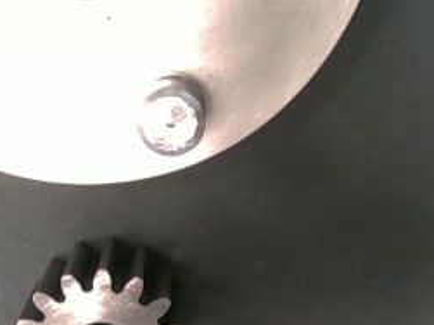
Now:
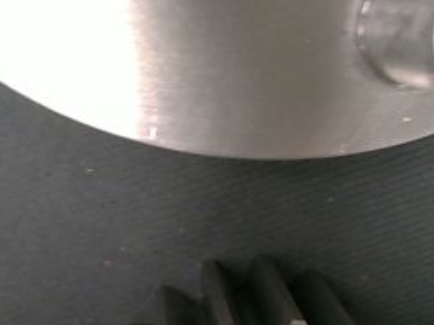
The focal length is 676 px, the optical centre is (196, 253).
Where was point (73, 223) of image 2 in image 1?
[4, 223]
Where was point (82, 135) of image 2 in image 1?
[3, 175]
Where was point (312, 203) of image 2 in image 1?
[140, 205]
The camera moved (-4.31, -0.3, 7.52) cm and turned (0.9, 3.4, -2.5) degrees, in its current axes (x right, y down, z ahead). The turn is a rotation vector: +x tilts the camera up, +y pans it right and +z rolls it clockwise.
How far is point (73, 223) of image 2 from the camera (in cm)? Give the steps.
Match in image 1: (4, 223)
Lens distortion: small
Corrected for the turn = (4, 223) rotated by (-0.9, -3.4, 2.5) degrees = (-39, 224)
Disparity in x = -39 - 73 = -112 px
Pixels from centre = -39 - 196 = -235 px
Depth = (focal length * move right - pixels from centre * move ahead) / disparity = (676 * (-4.31) - (-235) * 7.52) / (-112) = (-2913.56 - (-1767.2)) / (-112) = -1146.36 / (-112) = 10.2 cm
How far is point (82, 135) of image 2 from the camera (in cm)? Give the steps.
Match in image 1: (3, 175)
Lens distortion: small
Corrected for the turn = (3, 175) rotated by (-0.9, -3.4, 2.5) degrees = (-37, 175)
Disparity in x = -37 - 82 = -119 px
Pixels from centre = -37 - 196 = -233 px
Depth = (focal length * move right - pixels from centre * move ahead) / disparity = (676 * (-4.31) - (-233) * 7.52) / (-119) = (-2913.56 - (-1752.16)) / (-119) = -1161.4 / (-119) = 9.8 cm
